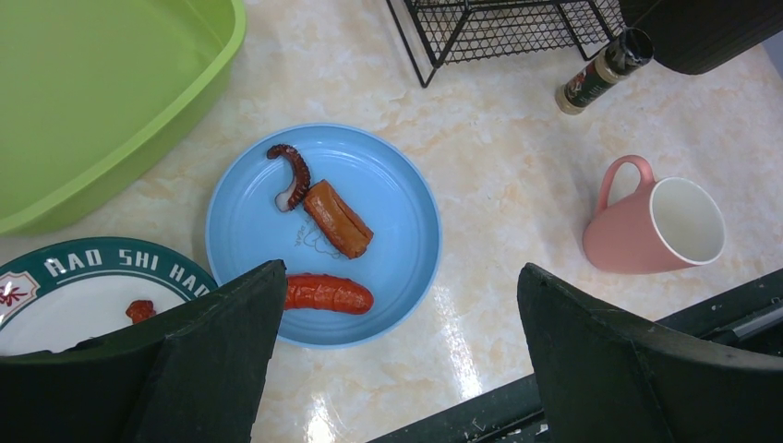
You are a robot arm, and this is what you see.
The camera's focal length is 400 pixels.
**Question:** Seen from the wrist camera, is moving the blue plate at (257, 234) toward the spice bottle a move to the right or to the left?
**Answer:** right

**Question:** In the image, should the red sausage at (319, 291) move up or down to reach the spice bottle?
**Answer:** up

**Question:** Up or down in the image: which way must the green tub at (115, 66) move to reach the pink mug?
**Answer:** down

**Question:** quick one: does the green tub at (115, 66) move right or left to get to the red sausage?
**Answer:** right

**Question:** In this gripper camera view, is the spice bottle narrow enough to fit between fingers that open to 0.58 inches?
**Answer:** nope

**Question:** From the camera's view, to reach the blue plate at (257, 234), which way must the pink mug travel horizontally?
**Answer:** left

**Question:** The spice bottle won't move. To reach it, does the blue plate at (257, 234) go up or down in the image?
**Answer:** up

